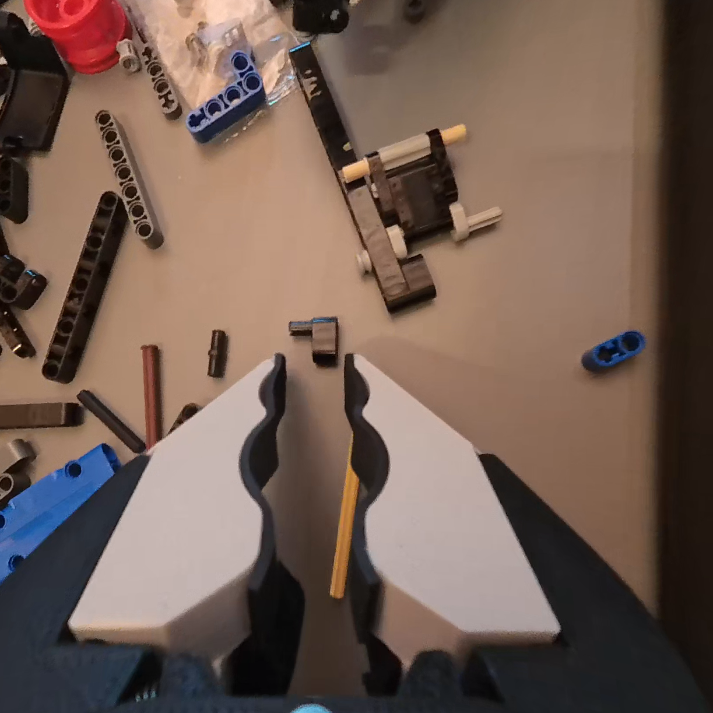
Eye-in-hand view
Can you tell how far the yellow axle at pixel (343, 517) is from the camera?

about 143mm

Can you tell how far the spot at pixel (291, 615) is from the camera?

about 139mm

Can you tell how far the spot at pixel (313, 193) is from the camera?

about 173mm

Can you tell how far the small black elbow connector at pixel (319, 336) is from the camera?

about 154mm

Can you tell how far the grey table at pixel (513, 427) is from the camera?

about 150mm

